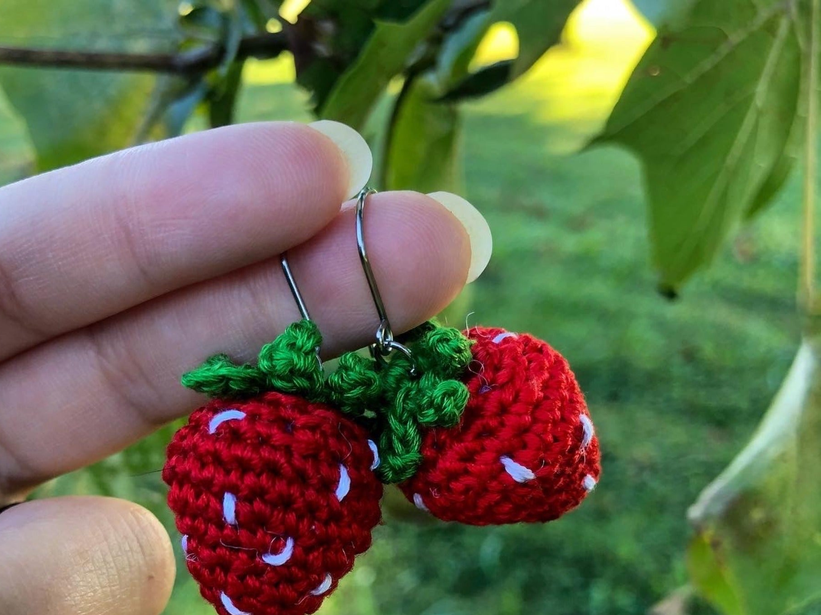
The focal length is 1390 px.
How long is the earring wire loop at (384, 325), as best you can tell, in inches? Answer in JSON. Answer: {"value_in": 1}
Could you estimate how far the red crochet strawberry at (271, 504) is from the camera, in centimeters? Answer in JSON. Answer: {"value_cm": 16}
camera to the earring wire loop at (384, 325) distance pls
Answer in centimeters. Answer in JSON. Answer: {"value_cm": 18}
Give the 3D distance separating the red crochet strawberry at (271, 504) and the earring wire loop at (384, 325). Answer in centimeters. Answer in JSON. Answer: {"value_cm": 3}
